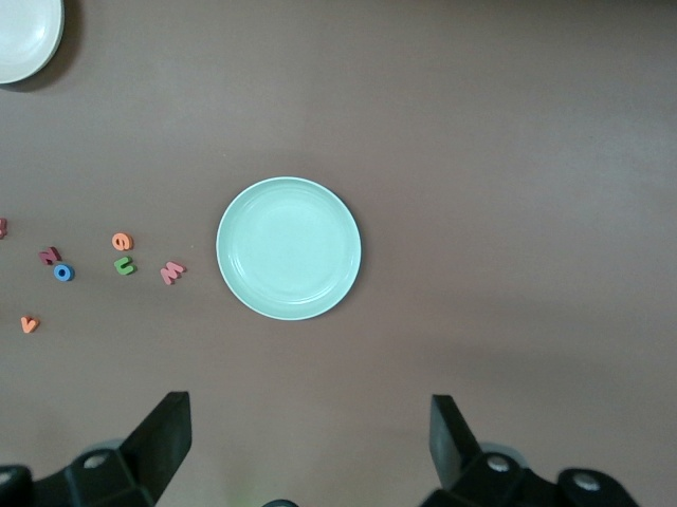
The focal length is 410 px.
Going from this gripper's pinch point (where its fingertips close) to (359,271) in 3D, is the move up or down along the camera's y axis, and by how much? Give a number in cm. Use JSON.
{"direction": "up", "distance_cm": 3.6}

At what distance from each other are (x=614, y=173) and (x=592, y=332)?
220 mm

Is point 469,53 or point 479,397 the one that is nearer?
point 469,53

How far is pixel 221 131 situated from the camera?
561 mm

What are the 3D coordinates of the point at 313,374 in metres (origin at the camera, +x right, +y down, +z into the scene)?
(-0.041, 0.180, 0.615)

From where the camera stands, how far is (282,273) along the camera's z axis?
58.4 cm

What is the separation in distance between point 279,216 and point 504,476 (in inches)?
19.58

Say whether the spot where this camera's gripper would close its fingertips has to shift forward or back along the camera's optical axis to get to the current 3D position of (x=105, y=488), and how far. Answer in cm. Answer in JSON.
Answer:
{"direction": "back", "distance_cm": 6.8}

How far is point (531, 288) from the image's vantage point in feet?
1.865

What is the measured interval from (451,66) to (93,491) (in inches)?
22.06

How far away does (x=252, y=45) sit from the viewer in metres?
0.538

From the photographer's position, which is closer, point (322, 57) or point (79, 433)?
point (322, 57)

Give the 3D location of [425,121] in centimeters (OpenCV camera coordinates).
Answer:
(11.2, -17.6, 53.9)

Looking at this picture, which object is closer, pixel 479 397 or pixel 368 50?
pixel 368 50

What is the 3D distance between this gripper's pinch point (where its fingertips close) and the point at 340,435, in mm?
516

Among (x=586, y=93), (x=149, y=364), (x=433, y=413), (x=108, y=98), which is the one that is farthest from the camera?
(x=149, y=364)

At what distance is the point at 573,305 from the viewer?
1.865ft

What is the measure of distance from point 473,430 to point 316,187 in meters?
0.428

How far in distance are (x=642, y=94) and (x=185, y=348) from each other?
719mm

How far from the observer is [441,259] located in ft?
1.871

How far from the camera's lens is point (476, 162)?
1.783ft

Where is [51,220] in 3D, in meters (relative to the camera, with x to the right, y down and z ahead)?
(-0.430, -0.052, 0.602)

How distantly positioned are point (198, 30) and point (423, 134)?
12.99 inches

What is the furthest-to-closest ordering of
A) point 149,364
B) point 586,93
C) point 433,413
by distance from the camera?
point 149,364 > point 586,93 > point 433,413

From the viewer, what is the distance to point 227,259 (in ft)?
1.883

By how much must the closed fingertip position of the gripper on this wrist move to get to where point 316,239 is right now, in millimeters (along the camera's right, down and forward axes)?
(-23, -82, 407)

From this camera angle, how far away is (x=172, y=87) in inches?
21.83
